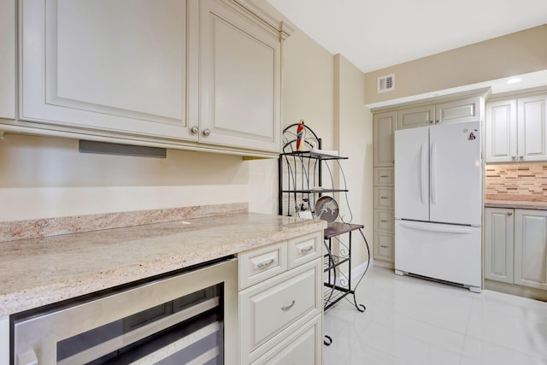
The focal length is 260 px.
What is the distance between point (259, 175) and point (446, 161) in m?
2.18

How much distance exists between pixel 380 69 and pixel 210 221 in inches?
118

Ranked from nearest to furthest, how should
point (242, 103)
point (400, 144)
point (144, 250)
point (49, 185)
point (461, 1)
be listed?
point (144, 250) < point (49, 185) < point (242, 103) < point (461, 1) < point (400, 144)

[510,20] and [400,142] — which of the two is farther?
[400,142]

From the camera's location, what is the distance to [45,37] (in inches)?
33.3

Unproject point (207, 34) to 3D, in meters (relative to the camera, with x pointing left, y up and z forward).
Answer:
(0.33, 0.73, 1.29)

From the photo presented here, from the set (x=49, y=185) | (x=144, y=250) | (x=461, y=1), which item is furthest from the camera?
(x=461, y=1)

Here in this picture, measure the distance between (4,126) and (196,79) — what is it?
0.71 m

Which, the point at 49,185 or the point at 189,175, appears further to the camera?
the point at 189,175

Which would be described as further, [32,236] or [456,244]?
[456,244]

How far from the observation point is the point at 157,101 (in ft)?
3.69

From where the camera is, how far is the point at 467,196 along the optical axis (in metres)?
2.72

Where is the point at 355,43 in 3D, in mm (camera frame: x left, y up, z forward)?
(-849, 1434, 2688)

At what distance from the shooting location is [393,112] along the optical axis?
343 centimetres

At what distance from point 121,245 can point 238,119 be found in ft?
2.81

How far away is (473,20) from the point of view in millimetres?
2328

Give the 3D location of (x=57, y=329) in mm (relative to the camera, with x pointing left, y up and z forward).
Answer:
(509, -347, 616)

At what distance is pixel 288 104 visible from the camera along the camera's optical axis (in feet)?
7.45

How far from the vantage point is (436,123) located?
10.2 feet

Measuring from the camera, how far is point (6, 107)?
79 cm

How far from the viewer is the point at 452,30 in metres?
2.47

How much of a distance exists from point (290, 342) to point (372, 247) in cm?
261

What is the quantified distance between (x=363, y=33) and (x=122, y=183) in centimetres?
249
